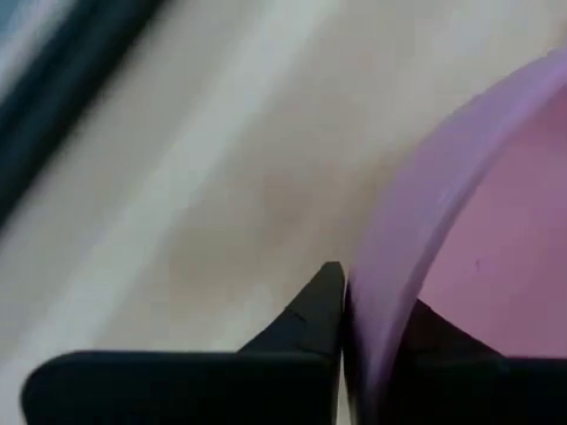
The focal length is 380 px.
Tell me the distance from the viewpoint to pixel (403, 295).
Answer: 6.3cm
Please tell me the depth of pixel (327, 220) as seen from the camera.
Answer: 16.1cm
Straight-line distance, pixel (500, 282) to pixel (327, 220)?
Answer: 7.0cm
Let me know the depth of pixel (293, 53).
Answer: 15.9cm
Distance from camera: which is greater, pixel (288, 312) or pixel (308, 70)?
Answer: Pixel (308, 70)
